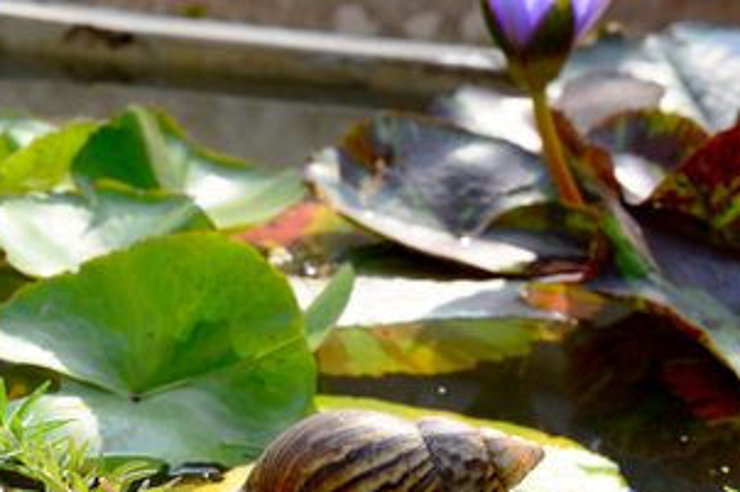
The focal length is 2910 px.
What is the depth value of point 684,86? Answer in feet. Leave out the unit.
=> 6.0
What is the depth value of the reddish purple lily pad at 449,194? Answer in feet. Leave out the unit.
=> 5.6
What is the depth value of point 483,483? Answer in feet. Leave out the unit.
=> 3.7
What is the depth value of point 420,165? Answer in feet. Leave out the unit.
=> 5.7
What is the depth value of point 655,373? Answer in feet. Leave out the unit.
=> 5.2
